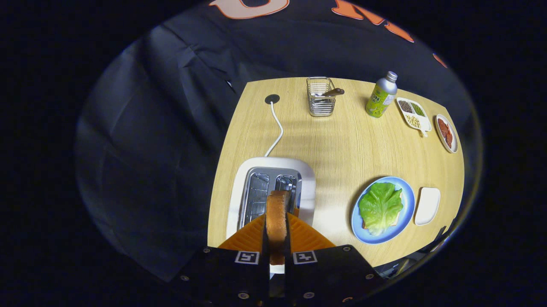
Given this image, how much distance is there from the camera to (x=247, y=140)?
43.2 cm

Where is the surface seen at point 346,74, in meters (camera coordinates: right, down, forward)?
(0.321, -0.450, 0.478)

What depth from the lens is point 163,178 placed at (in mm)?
464

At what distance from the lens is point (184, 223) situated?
20.17 inches

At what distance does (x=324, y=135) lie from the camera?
1.249 ft

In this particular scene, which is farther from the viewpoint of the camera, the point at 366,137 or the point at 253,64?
the point at 253,64

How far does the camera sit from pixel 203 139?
740 millimetres

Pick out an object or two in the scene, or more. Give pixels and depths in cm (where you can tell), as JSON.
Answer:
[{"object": "toaster", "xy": [259, 185], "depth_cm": 22.1}, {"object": "wooden table", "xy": [342, 144], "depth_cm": 36.0}, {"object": "wire basket", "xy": [320, 102]}]

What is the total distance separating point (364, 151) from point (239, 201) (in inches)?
13.60

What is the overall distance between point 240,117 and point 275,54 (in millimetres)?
411

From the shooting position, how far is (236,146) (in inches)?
17.04

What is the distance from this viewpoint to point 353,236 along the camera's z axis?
0.876 feet

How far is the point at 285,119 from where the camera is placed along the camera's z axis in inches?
16.92

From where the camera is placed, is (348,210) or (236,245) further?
(348,210)

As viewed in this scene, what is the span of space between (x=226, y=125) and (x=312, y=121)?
649 millimetres

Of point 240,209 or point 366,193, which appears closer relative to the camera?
point 240,209

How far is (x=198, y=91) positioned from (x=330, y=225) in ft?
2.837

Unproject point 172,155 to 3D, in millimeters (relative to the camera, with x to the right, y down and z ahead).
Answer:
(-494, -20, 524)
